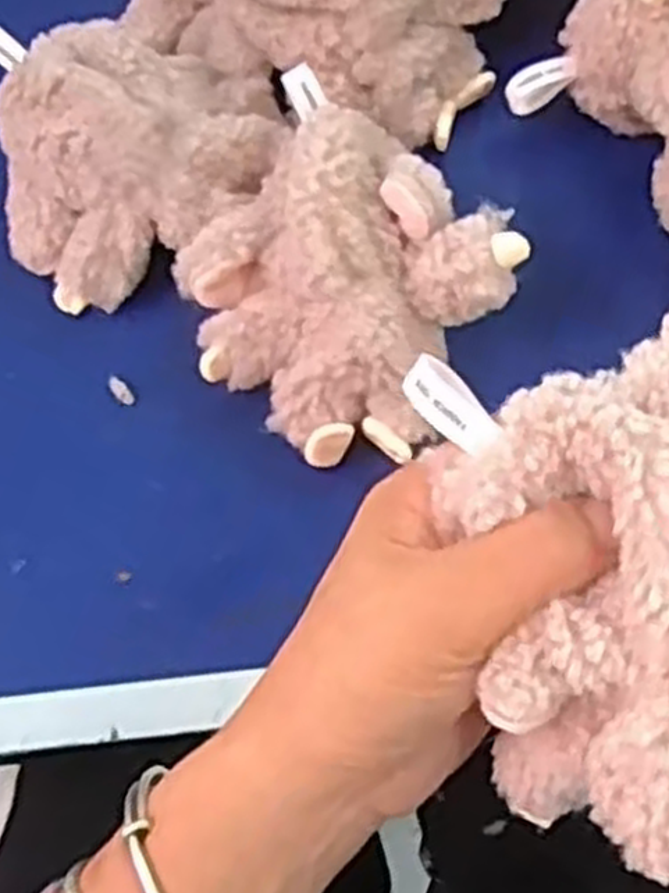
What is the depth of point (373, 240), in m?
0.375
